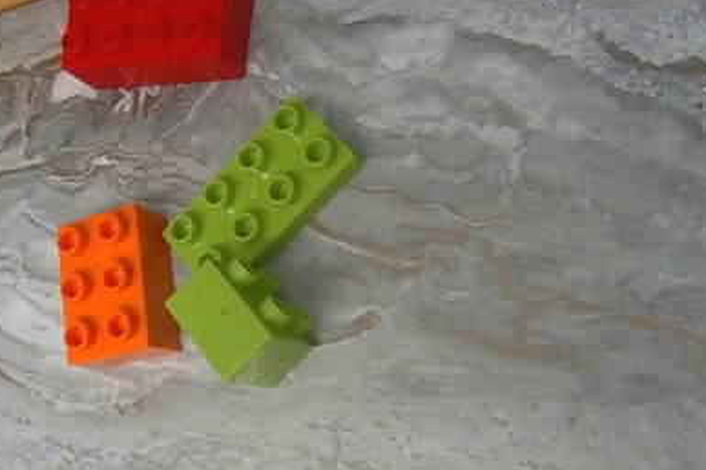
1. After spinning the image a full circle, would the small green brick near column 241, row 321 lie left or right of centre?
left
2. If this image were mirrored left-to-right, would the long green brick near column 267, row 204 then be to the left or right of the lone red brick near column 157, row 26?
left
3. To slide the small green brick near column 241, row 321 to the horizontal centre of the photo, which way should it move, left or right?
right
4. Which side edge of the image is the lone red brick near column 157, row 26 close to, right or left?
left
5. Starting a slow upward pan at the bottom of the picture, which would a viewer see before the other: the lone red brick near column 157, row 26 or the long green brick near column 267, row 204?
the long green brick
6. If a sheet slid horizontally across the camera's lens and covered the orange brick near column 115, row 285 before the long green brick near column 267, row 204, which side did it come in from, right or left?
left
